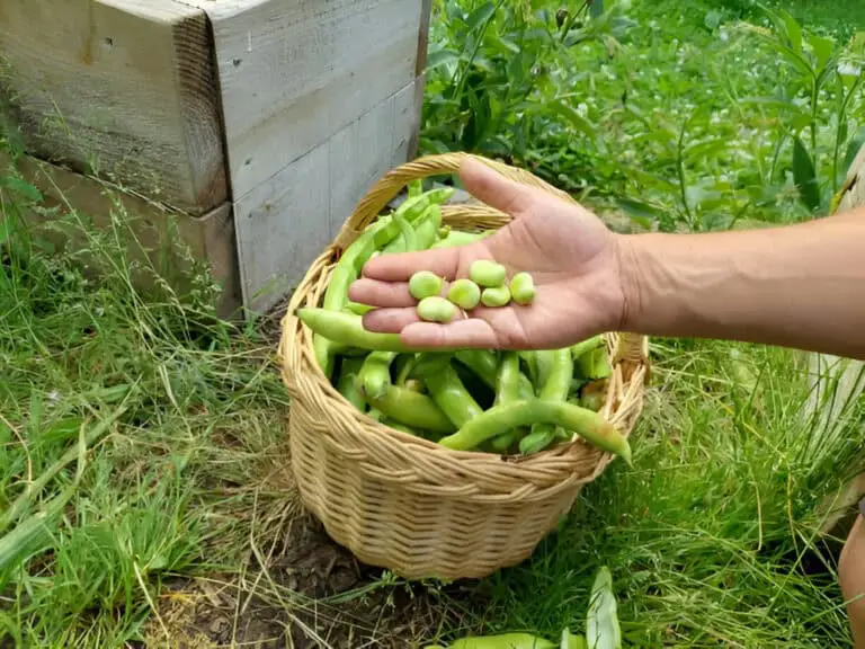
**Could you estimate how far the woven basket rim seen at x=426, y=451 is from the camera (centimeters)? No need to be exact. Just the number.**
97

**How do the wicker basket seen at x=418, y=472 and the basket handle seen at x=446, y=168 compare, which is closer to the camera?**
wicker basket

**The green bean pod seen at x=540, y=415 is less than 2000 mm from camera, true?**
yes

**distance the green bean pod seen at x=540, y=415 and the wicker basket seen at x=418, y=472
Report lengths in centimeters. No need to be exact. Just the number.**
11

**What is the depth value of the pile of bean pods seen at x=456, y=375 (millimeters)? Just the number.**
1081

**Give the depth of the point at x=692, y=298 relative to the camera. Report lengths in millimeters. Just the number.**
998

